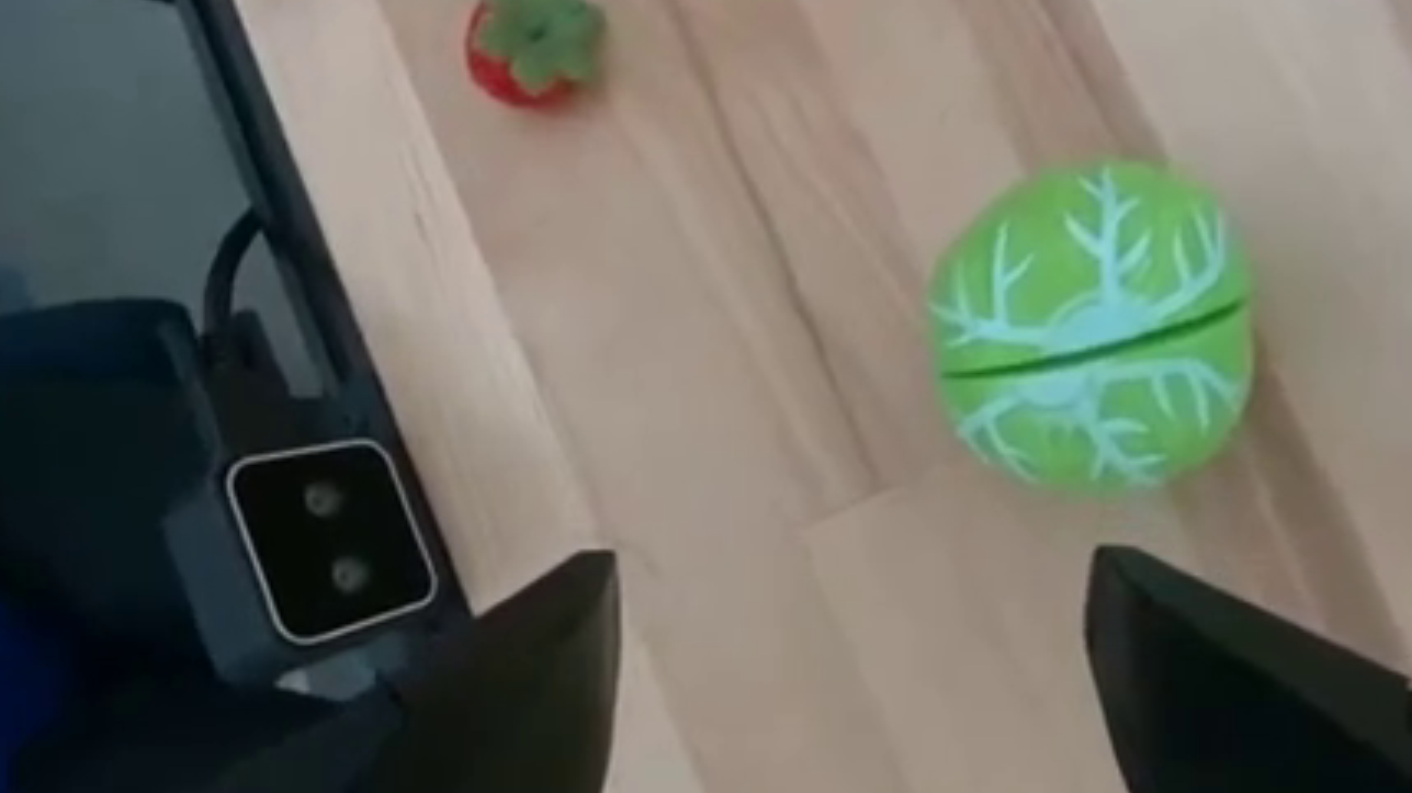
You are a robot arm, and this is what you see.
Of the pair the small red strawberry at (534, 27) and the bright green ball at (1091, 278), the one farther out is the small red strawberry.
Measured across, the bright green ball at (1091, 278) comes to 1.8 inches.
